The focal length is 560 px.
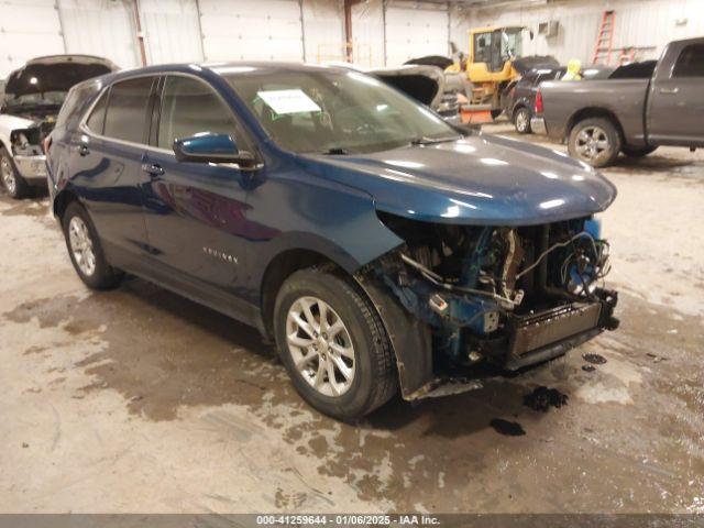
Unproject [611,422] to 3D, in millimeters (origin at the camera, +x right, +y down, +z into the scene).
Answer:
(1191, 731, 2557)

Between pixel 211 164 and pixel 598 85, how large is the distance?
7081 mm

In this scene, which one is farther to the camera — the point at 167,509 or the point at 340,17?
the point at 340,17

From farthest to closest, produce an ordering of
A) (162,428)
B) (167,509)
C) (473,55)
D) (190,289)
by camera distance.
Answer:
(473,55) → (190,289) → (162,428) → (167,509)

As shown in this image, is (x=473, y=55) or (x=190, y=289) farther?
(x=473, y=55)

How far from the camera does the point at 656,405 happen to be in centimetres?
269

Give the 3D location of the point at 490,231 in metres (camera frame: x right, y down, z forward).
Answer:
(0.54, -0.13, 2.19)

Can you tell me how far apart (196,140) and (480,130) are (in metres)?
1.88

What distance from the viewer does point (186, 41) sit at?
15031 millimetres

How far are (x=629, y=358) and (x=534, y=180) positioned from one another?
4.70ft

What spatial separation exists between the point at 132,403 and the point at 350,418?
3.76 feet

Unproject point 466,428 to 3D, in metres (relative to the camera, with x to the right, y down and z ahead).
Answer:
(0.52, 0.75, 2.54)

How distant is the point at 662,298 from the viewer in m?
3.87

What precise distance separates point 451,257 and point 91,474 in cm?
176

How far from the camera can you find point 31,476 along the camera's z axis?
2.33 m

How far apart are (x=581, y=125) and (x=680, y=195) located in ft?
7.22

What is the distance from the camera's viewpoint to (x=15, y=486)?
227cm

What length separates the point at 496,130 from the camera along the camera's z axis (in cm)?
1435

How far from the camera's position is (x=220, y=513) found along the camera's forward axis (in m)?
2.10

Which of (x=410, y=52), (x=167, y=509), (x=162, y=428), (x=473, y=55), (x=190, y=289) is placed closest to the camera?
(x=167, y=509)

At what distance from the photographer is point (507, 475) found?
2240mm

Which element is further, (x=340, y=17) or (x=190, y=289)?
(x=340, y=17)

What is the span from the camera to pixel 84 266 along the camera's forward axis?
14.1 ft
